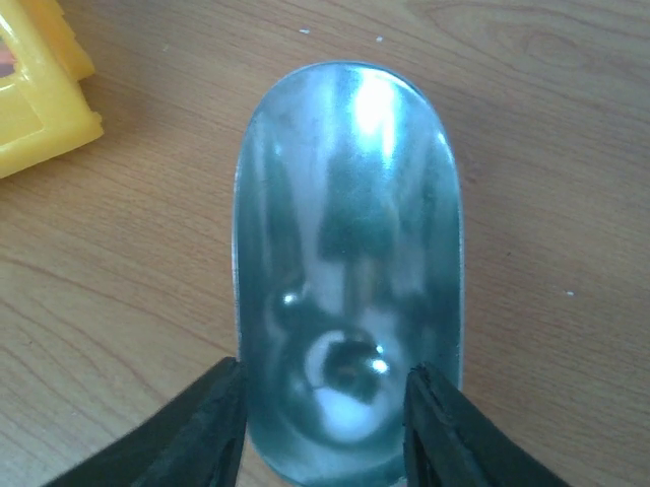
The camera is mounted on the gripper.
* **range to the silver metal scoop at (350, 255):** 11 cm
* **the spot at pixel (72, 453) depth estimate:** 14 cm
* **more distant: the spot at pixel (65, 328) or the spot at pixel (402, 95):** the spot at pixel (65, 328)
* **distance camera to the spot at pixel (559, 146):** 16 cm
